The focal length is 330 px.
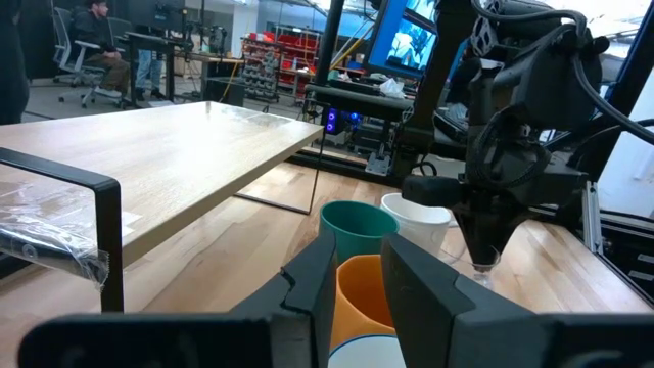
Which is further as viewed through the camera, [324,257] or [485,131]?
[485,131]

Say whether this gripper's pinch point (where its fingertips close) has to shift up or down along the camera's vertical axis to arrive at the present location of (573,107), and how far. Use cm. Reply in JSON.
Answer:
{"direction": "up", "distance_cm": 8.4}

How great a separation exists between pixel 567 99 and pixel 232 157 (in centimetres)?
28.4

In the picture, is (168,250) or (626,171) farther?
(626,171)

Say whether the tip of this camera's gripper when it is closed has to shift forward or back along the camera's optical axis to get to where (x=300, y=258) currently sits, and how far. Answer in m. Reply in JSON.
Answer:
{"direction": "back", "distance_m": 0.026}

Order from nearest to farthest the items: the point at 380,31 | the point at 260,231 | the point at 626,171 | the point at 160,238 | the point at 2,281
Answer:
the point at 160,238 → the point at 2,281 → the point at 260,231 → the point at 380,31 → the point at 626,171

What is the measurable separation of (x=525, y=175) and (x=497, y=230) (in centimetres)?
6.9

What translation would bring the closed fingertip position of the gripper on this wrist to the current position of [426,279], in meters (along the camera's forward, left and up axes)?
(-0.039, -0.011, -0.001)

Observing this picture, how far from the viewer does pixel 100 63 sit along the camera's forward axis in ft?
10.392

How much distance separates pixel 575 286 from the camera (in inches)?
19.07

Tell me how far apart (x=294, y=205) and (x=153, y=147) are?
0.966 feet

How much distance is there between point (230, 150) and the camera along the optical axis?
0.315 m

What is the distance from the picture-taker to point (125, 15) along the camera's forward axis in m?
3.043

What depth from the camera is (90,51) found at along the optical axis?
3.169 meters

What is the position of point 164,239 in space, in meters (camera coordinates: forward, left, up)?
(0.179, 0.090, -0.028)

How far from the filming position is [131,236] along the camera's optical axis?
6.34 inches

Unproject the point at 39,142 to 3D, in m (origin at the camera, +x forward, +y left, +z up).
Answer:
(0.255, 0.226, 0.035)

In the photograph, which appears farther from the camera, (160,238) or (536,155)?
(536,155)

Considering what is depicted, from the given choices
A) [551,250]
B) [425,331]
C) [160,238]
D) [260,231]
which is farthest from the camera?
[551,250]

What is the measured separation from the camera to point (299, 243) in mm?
442

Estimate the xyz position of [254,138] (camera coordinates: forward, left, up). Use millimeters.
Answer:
(369, 84, 55)

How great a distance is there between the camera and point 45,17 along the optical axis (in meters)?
3.112

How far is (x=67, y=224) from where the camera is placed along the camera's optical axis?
154 mm

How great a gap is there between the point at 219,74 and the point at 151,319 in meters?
3.749

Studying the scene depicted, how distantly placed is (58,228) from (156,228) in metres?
0.041

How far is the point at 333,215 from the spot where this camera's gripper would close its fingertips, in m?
0.244

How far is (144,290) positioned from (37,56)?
4.166m
